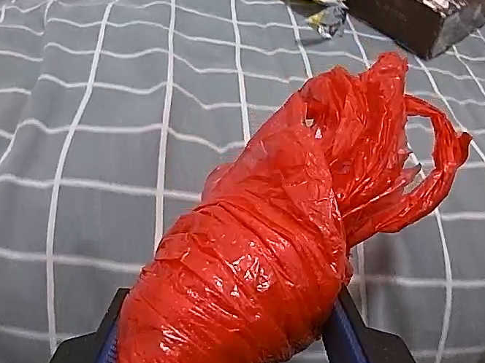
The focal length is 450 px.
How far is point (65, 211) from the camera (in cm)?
19.5
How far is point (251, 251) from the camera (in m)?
0.100
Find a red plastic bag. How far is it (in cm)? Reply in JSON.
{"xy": [242, 281], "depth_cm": 9.6}
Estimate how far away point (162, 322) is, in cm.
9.1
